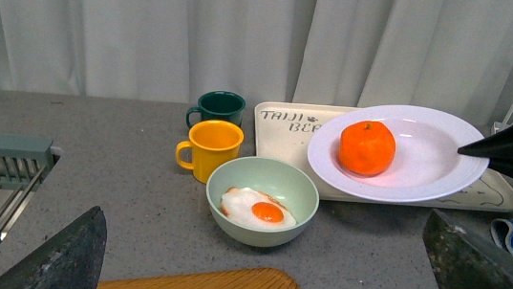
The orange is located 39 centimetres from the end effector's fingertips.
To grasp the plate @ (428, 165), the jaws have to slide right.
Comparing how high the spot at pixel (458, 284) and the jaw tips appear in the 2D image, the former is lower.
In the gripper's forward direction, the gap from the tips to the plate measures 31 centimetres.
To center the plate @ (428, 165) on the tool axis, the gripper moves 24 centimetres right and 18 centimetres down.
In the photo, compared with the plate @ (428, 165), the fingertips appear lower.
